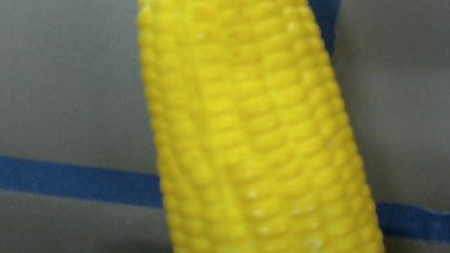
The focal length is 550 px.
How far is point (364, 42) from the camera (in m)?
0.15
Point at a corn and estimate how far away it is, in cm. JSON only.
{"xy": [262, 158], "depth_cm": 11.2}
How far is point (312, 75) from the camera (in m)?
0.12
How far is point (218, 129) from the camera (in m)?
0.11
